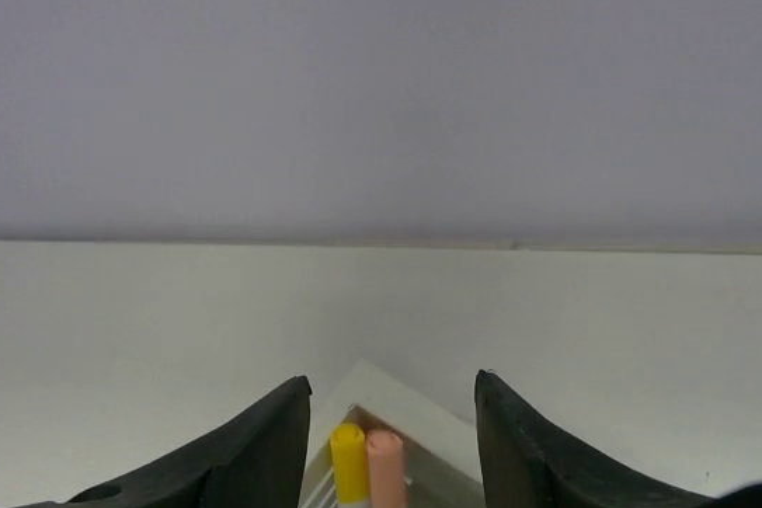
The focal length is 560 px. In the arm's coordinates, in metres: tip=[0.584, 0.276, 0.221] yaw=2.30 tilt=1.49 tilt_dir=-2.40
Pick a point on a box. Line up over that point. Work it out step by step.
Box: at (428, 431)
Spot straight below the gripper: (427, 471)
Offset right in the picture ≈ 0.003 m
Offset up in the picture ≈ 0.009 m
Picture right, in the arm's axes = (cos(yaw), sin(yaw)) = (cos(2.30), sin(2.30)) = (-0.666, 0.746)
Picture up, in the arm's axes = (-sin(yaw), cos(yaw)) = (-0.746, -0.666)
Move = offset right × picture right + offset up × picture up = 0.003 × (-0.666, 0.746) + 0.009 × (-0.746, -0.666) = (-0.009, -0.004) m
Goal = tip + move = (0.584, 0.276) + (-0.009, -0.004) = (0.575, 0.272) m
Distance to move = √((-0.009)² + (-0.004)²) = 0.010 m
Lined up before the move (within 0.02 m)? 0.010 < 0.02, so yes
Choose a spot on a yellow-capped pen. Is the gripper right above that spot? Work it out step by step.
Yellow-capped pen: at (347, 439)
Spot straight below the gripper: (427, 471)
Offset right in the picture ≈ -0.026 m
Offset up in the picture ≈ 0.007 m
Picture right, in the arm's axes = (cos(yaw), sin(yaw)) = (cos(2.30), sin(2.30)) = (-0.666, 0.746)
Picture up, in the arm's axes = (-sin(yaw), cos(yaw)) = (-0.746, -0.666)
Move = offset right × picture right + offset up × picture up = -0.026 × (-0.666, 0.746) + 0.007 × (-0.746, -0.666) = (0.012, -0.024) m
Goal = tip + move = (0.584, 0.276) + (0.012, -0.024) = (0.596, 0.252) m
Distance to move = √(0.012² + (-0.024)²) = 0.027 m
Lined up (within 0.02 m)? 0.027 ≥ 0.02, so no
